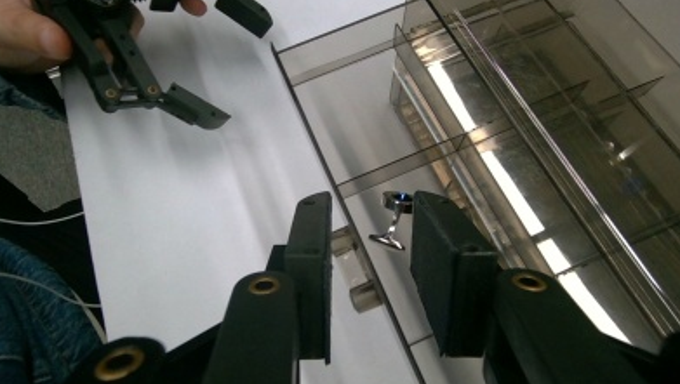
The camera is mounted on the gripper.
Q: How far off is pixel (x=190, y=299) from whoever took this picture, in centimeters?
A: 23.3 cm
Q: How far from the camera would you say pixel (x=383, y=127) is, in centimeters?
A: 27.8 cm
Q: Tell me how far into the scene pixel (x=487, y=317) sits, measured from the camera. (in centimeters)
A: 7.4 cm
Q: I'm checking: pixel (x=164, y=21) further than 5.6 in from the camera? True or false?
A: true
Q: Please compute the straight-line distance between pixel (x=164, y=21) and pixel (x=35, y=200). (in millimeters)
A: 988 mm
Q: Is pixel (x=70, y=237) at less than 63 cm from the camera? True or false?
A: true
